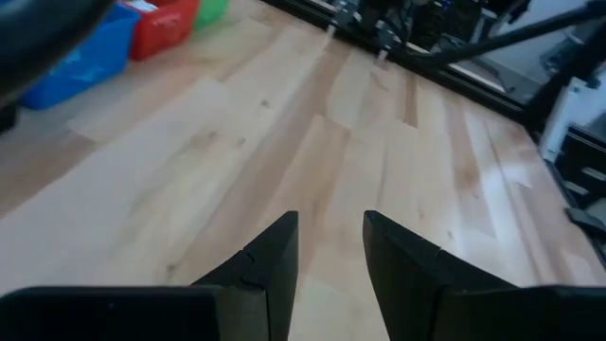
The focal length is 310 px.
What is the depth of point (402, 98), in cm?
48.0
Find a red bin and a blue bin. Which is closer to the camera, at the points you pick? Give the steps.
Red bin: pixel (165, 26), depth ≈ 31.6 cm
Blue bin: pixel (96, 62), depth ≈ 25.1 cm
Compare the depths: 25.1 < 31.6
Answer: blue bin
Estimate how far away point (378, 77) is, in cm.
50.8
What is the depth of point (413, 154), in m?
0.371
